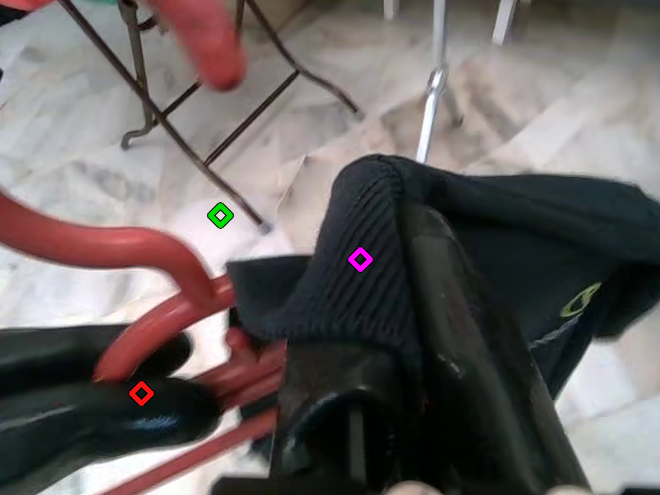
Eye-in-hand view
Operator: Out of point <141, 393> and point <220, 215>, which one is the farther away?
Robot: point <220, 215>
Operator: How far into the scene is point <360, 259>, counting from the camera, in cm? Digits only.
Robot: 6.2
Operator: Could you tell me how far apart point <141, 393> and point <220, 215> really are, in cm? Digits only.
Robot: 99.0
